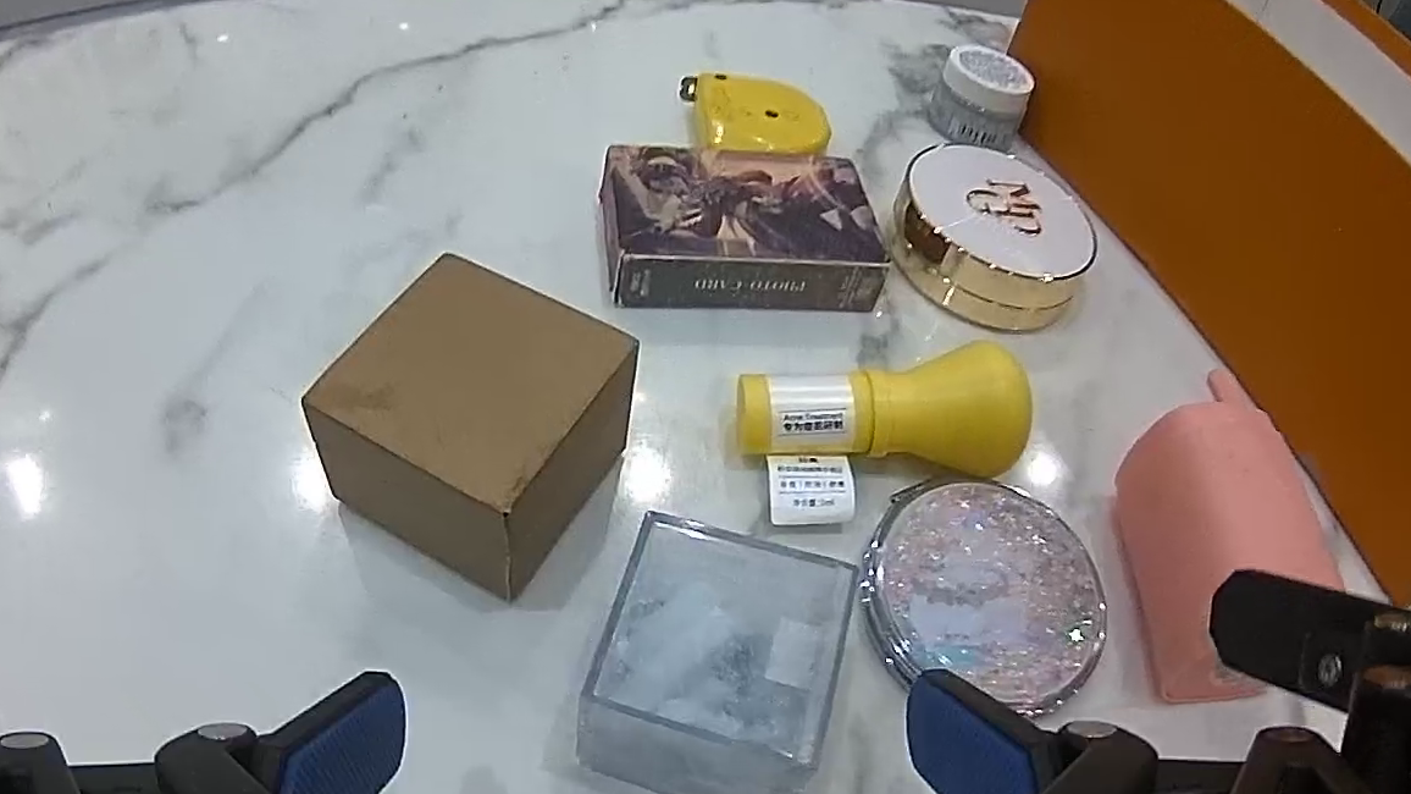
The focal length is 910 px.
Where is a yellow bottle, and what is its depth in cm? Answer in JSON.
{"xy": [958, 408], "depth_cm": 24.1}
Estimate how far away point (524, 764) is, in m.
0.20
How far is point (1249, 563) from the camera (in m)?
0.20
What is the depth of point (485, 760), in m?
0.20
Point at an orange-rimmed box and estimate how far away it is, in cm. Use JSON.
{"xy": [1379, 265], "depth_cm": 23.1}
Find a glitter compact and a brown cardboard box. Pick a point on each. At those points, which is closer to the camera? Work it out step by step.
Glitter compact: pixel (979, 585), depth ≈ 22.9 cm
Brown cardboard box: pixel (477, 408), depth ≈ 20.3 cm
Comparison: 20.3 < 22.9
Closer: brown cardboard box
